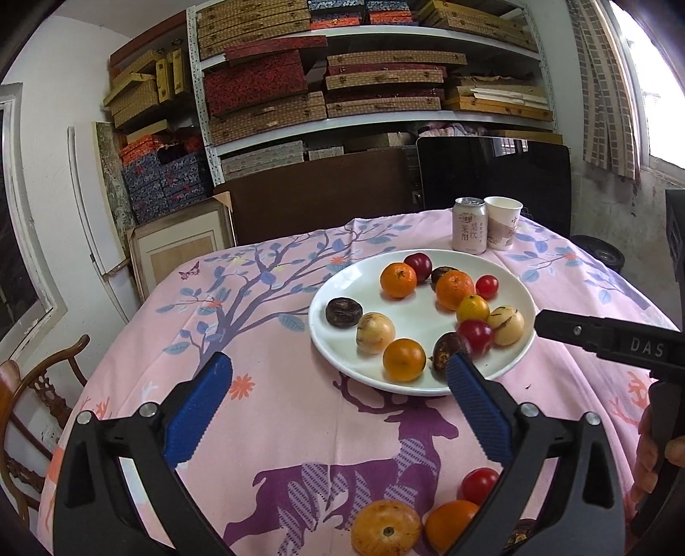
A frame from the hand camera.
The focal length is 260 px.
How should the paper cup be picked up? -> Grip it gently around the sides and keep it upright, since it could crush easily and may have something in it.
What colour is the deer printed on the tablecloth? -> Purple
What's the distance to the spot at (452, 256) from the camera position (inches)? -> 14.2
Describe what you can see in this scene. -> A table covered with a patterned cloth holds a plate of mixed fruit and vegetables, with a can and a paper cup behind it and a few more pieces of produce near the gripper. Behind the table are a dark screen and shelves stacked with cases and boxes. There is a wooden chair on the left and a curtained window on the right.
